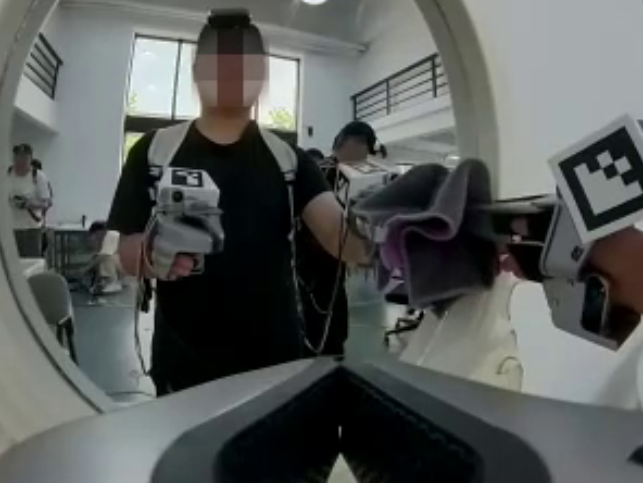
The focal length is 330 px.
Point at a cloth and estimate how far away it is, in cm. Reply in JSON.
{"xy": [437, 242], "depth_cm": 30.0}
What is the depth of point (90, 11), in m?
4.183
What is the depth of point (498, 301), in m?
0.347
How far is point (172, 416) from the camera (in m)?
0.067
